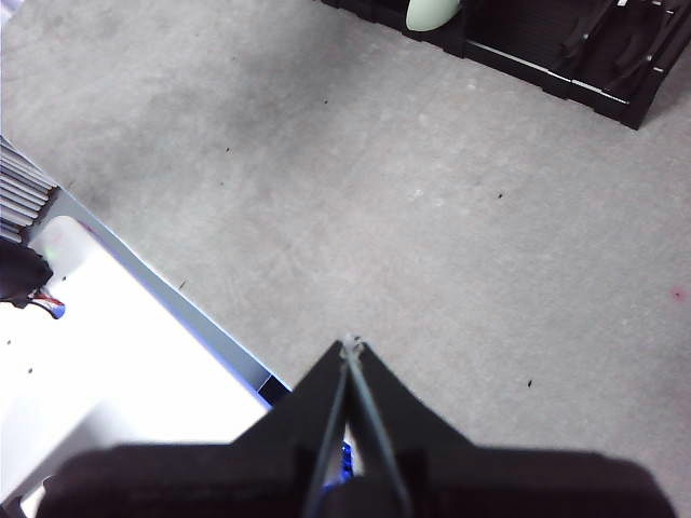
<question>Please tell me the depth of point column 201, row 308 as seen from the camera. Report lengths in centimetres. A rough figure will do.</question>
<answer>49</answer>
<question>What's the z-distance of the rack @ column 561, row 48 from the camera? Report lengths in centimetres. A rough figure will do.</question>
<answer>46</answer>
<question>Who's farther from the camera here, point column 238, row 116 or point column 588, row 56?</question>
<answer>point column 238, row 116</answer>
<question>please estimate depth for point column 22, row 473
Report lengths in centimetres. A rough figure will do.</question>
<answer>49</answer>
